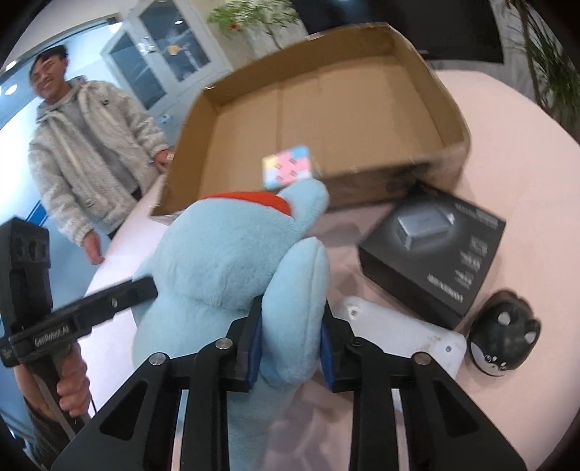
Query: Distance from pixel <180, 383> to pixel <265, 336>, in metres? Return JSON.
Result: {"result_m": 0.046}
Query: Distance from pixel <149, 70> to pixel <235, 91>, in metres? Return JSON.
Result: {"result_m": 1.131}
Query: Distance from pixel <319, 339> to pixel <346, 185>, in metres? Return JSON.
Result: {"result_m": 0.140}
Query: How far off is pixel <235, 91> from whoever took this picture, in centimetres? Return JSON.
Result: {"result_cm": 40.4}
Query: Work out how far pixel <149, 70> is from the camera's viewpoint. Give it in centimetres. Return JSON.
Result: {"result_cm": 88.3}
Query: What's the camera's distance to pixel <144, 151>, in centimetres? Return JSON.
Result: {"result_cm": 71.0}
